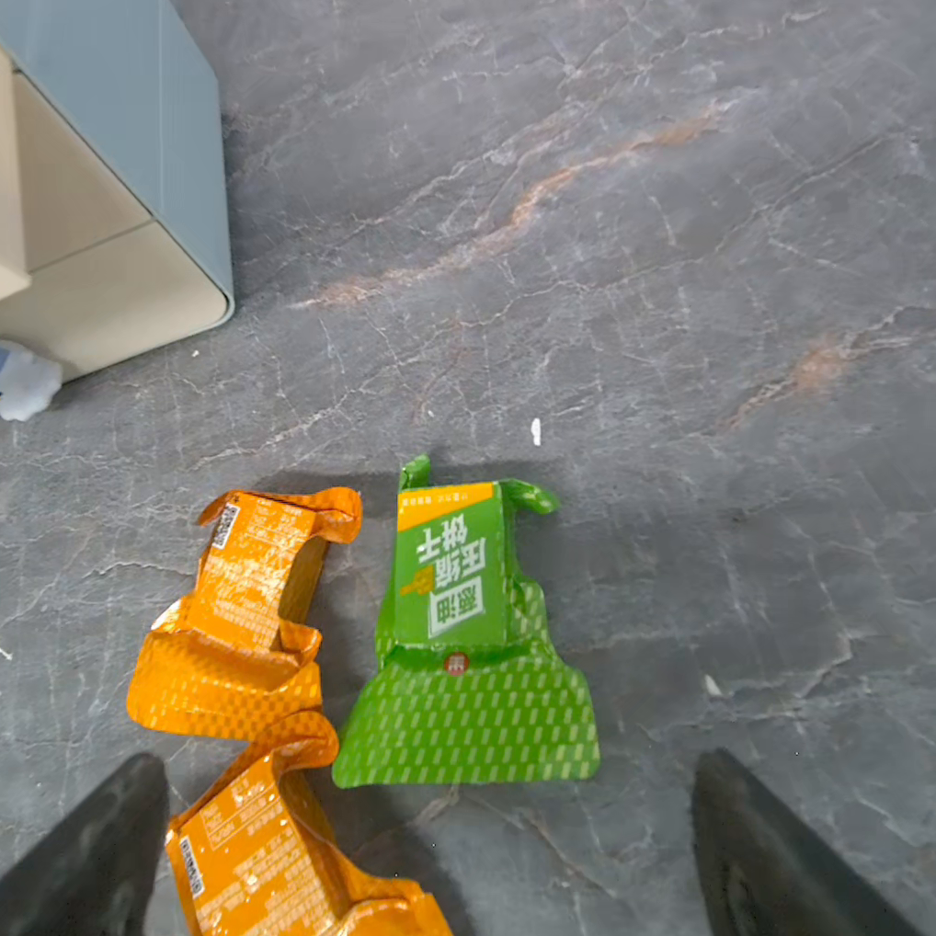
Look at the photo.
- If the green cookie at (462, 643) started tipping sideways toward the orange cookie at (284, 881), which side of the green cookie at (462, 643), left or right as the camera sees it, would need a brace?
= left
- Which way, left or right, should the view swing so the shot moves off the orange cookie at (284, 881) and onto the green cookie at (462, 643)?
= right
